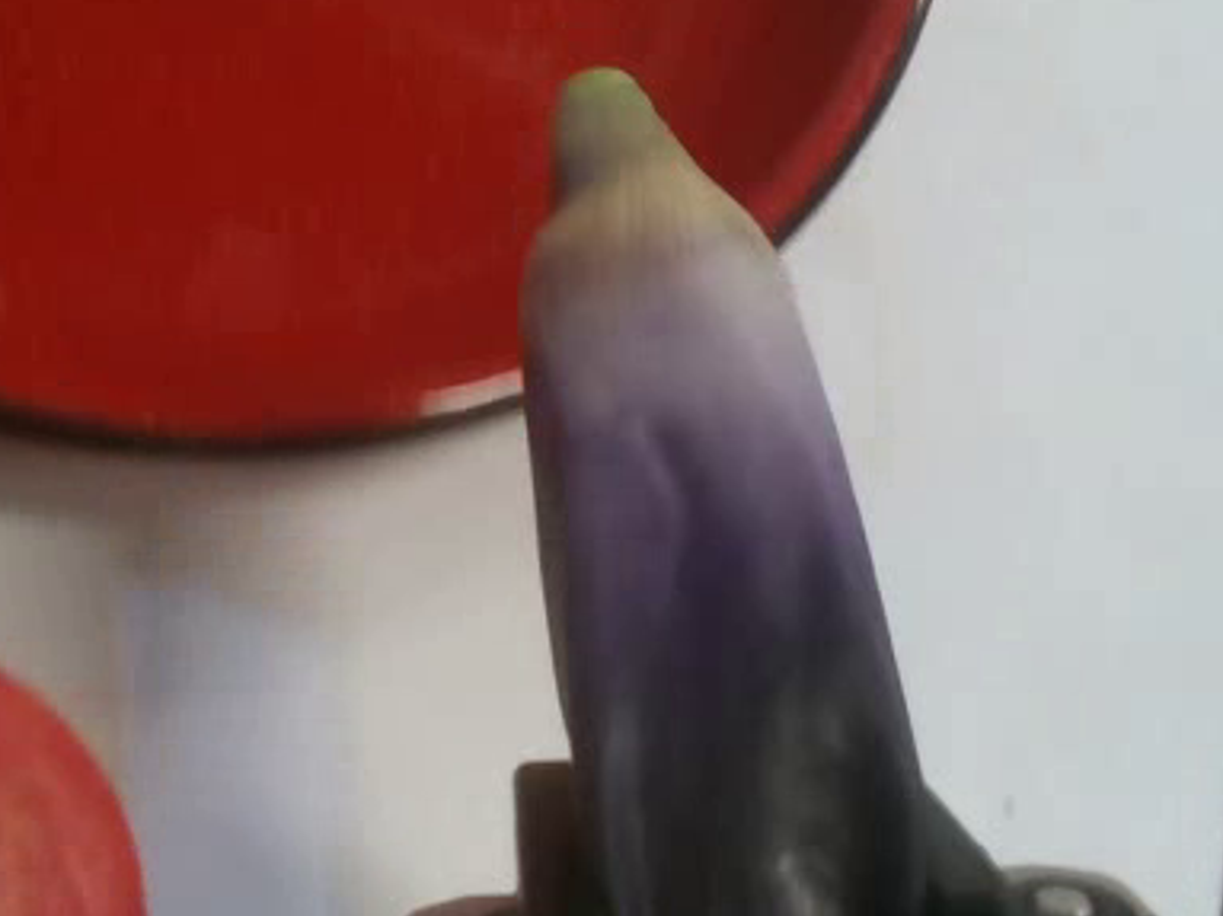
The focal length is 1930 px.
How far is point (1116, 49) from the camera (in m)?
0.355
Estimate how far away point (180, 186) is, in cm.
29.9
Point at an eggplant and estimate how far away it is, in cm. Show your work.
Position in the image: (732, 700)
Endpoints: (556, 665), (876, 589)
Apparent size = √((876 - 556)² + (665 - 589)²) = 329 px
Real size ≈ 2.6 cm
Depth = focal length × real size / apparent size = 1930 × 2.6 / 329 = 15.3 cm
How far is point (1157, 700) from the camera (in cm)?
32.6
